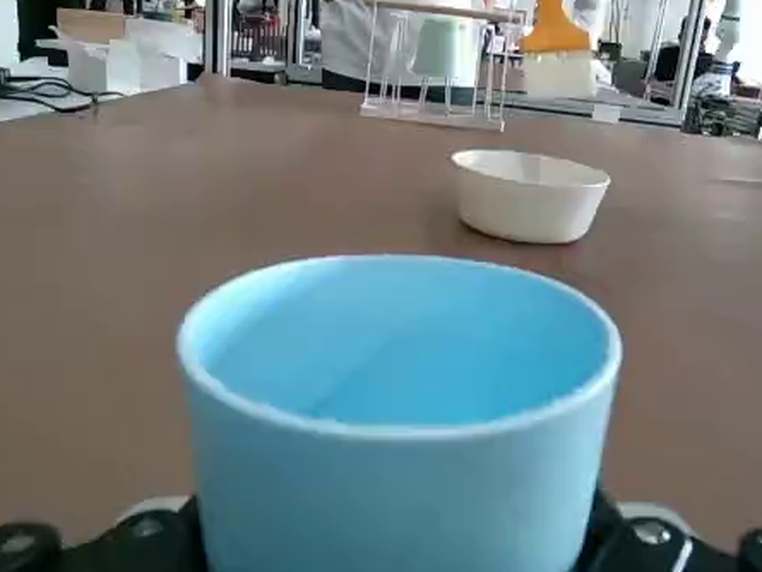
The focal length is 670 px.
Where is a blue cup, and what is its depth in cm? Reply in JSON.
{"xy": [401, 411], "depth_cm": 14.0}
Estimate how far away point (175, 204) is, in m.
0.461
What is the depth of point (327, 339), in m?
0.131
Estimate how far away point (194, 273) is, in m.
0.345
